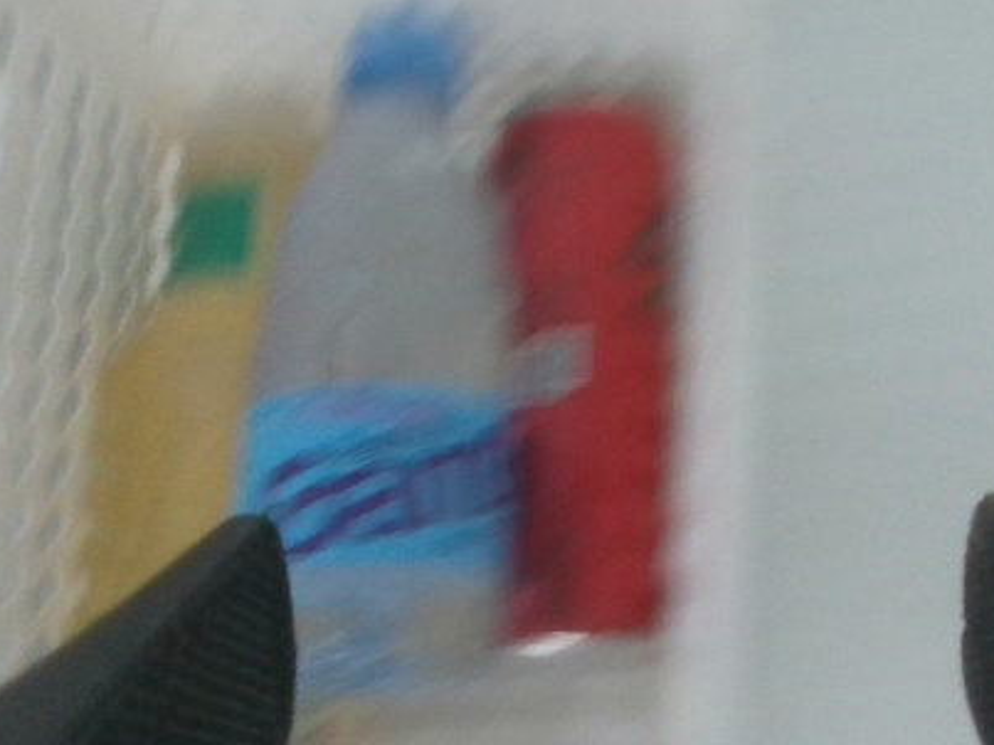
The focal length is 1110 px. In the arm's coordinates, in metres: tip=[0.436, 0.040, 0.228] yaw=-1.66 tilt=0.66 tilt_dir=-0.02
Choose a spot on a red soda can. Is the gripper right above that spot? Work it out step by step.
Red soda can: at (583, 151)
Where the gripper would land: (662, 601)
Error right in the picture ~ -0.014 m
Error up in the picture ~ 0.117 m
Picture right, in the arm's axes = (cos(yaw), sin(yaw)) = (cos(-1.66), sin(-1.66)) = (-0.089, -0.996)
Picture up, in the arm's axes = (-sin(yaw), cos(yaw)) = (0.996, -0.089)
Move = error right * picture right + error up * picture up = -0.014 * (-0.089, -0.996) + 0.117 * (0.996, -0.089) = (0.118, 0.004) m
New position = tip + move = (0.436, 0.040) + (0.118, 0.004) = (0.554, 0.044) m
Distance to move = sqrt(0.118**2 + 0.004**2) = 0.118 m
Lined up (within 0.02 m)? 0.118 >= 0.02, so no
